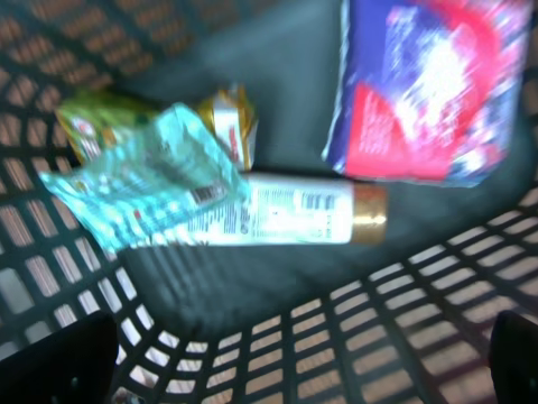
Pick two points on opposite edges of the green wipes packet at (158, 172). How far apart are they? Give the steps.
Actual size ≈ 12.0 cm
Endpoints: (71, 209), (220, 147)
Apparent size = √((220 − 71)² + (209 − 147)²) = 161 px
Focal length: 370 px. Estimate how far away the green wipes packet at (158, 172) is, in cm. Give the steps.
Depth = focal length × actual size ÷ apparent size = 370 × 12.0 ÷ 161 = 27.6 cm
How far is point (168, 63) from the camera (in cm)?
29.3
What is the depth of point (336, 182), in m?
0.29
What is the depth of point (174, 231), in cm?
28.6
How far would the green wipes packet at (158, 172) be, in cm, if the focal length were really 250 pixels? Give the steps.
Depth = focal length × actual size ÷ apparent size = 250 × 12.0 ÷ 161 = 18.6 cm
